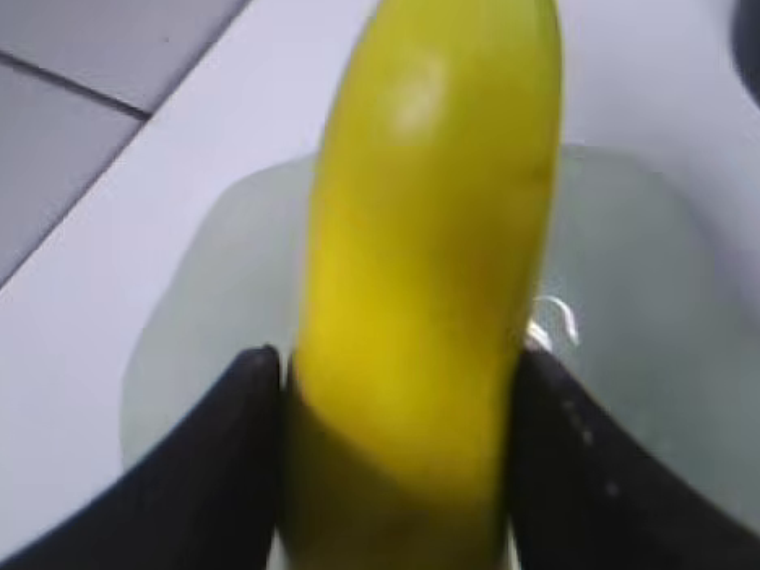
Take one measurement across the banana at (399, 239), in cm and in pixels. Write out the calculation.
True size ≈ 2.9 cm
Opposite edges: (308, 230), (539, 255)
Size in the image = √((539 - 308)² + (255 - 230)²) = 232 px
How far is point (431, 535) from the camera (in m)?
0.098
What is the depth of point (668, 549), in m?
0.070
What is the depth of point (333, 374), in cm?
9.8
